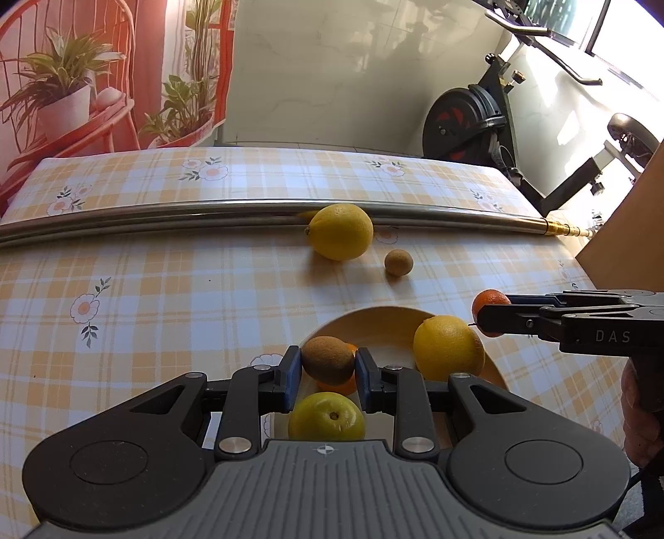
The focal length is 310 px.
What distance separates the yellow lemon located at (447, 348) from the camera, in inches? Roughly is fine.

about 8 inches

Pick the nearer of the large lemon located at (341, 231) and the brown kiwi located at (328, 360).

the brown kiwi

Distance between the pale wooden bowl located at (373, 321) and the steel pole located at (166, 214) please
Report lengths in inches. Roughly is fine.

about 9 inches

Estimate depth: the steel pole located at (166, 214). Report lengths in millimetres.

about 271 millimetres

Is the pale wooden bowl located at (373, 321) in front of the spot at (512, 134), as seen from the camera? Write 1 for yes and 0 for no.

1

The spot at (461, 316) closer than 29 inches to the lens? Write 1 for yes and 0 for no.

1

